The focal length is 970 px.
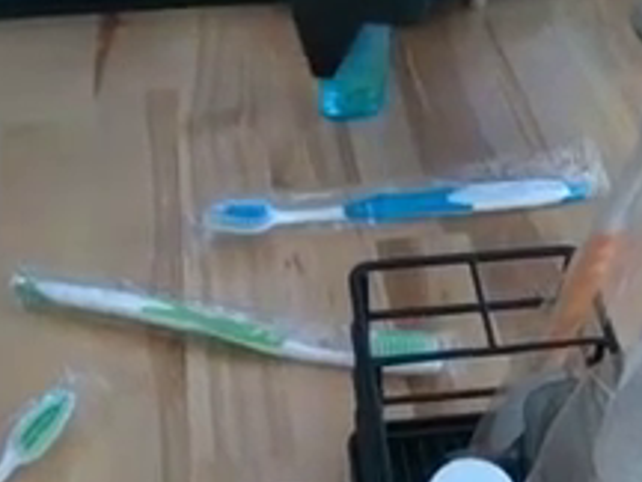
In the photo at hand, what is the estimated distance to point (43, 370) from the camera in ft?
1.323

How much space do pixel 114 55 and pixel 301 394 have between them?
26.8 cm

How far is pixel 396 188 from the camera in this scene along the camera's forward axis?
479 millimetres

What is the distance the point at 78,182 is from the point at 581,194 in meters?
0.245

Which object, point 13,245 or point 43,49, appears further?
point 43,49

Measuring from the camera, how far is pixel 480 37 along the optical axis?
0.579 metres

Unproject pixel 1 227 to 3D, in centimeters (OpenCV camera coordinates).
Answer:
(-14.5, -0.4, 46.9)

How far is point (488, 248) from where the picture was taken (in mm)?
447

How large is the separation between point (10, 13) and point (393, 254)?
0.970 feet

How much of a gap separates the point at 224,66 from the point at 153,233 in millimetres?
139

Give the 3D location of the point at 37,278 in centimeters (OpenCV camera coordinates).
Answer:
(-12.0, 1.8, 43.4)

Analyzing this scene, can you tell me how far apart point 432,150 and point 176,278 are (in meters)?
0.150

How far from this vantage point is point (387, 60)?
0.520m

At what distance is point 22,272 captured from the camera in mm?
444

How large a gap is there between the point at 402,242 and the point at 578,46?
0.663ft

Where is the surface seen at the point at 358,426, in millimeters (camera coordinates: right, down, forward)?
(13, 64, 325)

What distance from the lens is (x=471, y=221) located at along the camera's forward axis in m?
0.459

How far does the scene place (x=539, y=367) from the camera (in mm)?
284

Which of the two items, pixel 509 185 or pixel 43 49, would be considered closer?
pixel 509 185

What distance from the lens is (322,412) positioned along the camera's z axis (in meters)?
0.381
